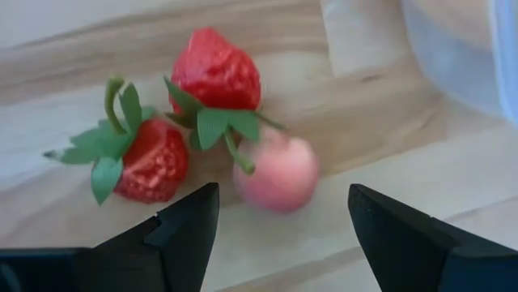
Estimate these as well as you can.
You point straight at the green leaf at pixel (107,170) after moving 5.7cm left and 2.2cm up.
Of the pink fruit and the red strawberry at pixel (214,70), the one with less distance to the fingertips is the pink fruit.
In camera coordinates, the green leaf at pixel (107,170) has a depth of 8.0cm.
